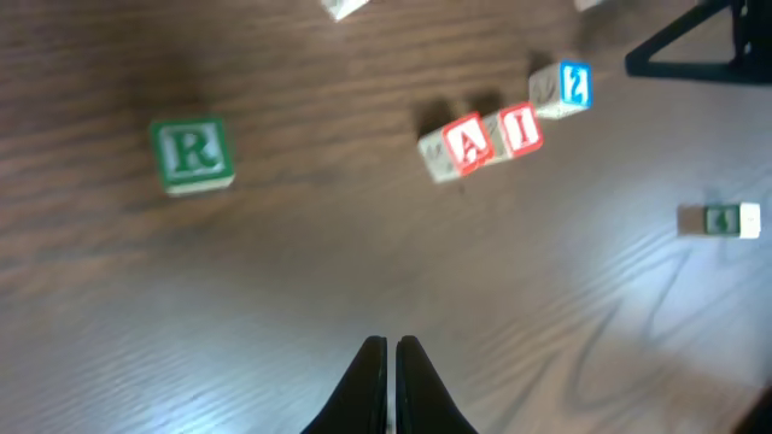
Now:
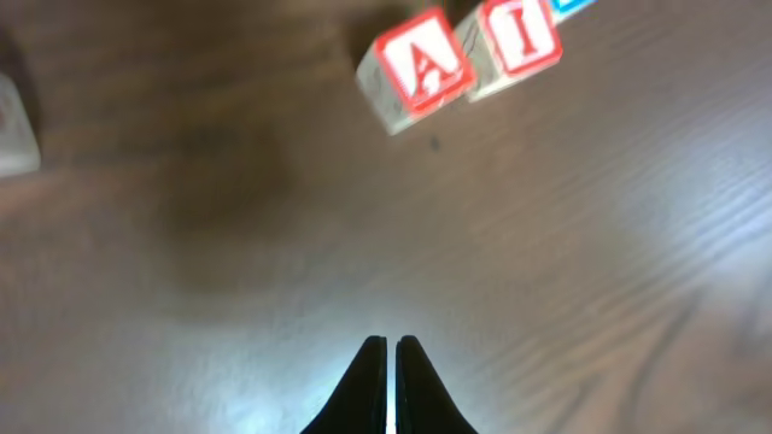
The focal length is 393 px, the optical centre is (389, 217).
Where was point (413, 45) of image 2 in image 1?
[462, 132]
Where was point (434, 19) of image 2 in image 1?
[474, 118]
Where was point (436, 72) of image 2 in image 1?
[474, 149]
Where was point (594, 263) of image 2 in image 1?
[554, 276]
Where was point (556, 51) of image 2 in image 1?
[539, 141]
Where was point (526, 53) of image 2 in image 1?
[523, 141]
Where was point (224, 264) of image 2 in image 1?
[331, 258]
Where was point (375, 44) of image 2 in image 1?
[442, 130]
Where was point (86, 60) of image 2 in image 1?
[261, 122]
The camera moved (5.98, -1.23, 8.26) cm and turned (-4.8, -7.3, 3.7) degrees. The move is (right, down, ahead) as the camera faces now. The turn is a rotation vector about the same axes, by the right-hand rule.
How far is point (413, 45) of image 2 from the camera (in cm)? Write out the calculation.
Same point in image 1: (462, 132)
Lens distortion: small
Without the rotation = (462, 132) rotated by (4.8, 7.3, -3.7) degrees = (511, 87)
Shift in x = 511 - 413 = 98 px
Pixels from centre = 511 - 389 = 122 px
Depth = (focal length × move right - pixels from centre × move ahead) / shift = (393 × 5.98 - 122 × 8.26) / 98 = (2350.14 - 1007.72) / 98 = 1342.42 / 98 = 13.7 cm
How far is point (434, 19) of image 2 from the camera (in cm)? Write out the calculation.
Same point in image 1: (474, 118)
Lens distortion: small
Without the rotation = (474, 118) rotated by (4.8, 7.3, -3.7) degrees = (523, 70)
Shift in x = 523 - 434 = 89 px
Pixels from centre = 523 - 389 = 134 px
Depth = (focal length × move right - pixels from centre × move ahead) / shift = (393 × 5.98 - 134 × 8.26) / 89 = (2350.14 - 1106.84) / 89 = 1243.3 / 89 = 14.0 cm
